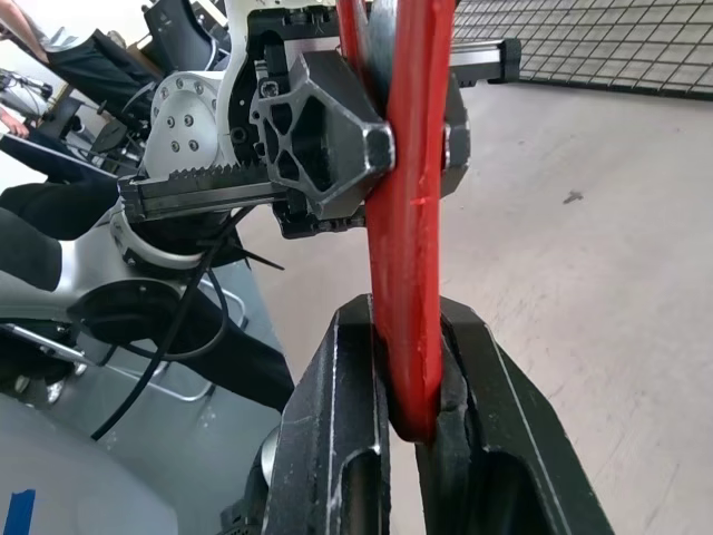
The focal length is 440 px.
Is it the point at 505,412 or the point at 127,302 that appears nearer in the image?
the point at 505,412

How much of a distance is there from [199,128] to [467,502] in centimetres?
19.9

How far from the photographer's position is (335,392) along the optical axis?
62mm

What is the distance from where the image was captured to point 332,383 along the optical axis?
63mm

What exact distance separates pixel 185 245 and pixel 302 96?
0.227 m

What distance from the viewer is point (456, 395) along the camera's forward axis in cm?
6.3

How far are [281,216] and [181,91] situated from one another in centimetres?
10.8

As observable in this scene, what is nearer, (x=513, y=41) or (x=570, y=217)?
(x=513, y=41)

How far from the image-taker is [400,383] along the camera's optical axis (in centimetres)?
6.6

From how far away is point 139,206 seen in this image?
14.1 centimetres

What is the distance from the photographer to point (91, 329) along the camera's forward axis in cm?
28.7

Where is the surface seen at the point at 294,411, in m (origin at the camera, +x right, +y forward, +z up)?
(-0.008, 0.063, -0.021)

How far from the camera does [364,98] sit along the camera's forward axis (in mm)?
68

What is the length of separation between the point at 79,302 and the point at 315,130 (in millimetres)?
264

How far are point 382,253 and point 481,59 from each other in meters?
0.091

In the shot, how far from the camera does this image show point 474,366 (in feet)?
0.216

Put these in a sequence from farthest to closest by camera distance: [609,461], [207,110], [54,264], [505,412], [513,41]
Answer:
[54,264], [207,110], [609,461], [513,41], [505,412]

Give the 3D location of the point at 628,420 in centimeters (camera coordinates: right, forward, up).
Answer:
(10.4, 16.3, -5.8)

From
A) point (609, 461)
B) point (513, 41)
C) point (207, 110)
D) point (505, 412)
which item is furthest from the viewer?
point (207, 110)

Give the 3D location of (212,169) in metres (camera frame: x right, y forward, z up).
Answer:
(-0.045, 0.144, 0.032)

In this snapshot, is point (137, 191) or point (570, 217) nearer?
point (137, 191)

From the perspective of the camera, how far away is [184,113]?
0.685ft

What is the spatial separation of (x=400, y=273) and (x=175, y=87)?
19.2 cm
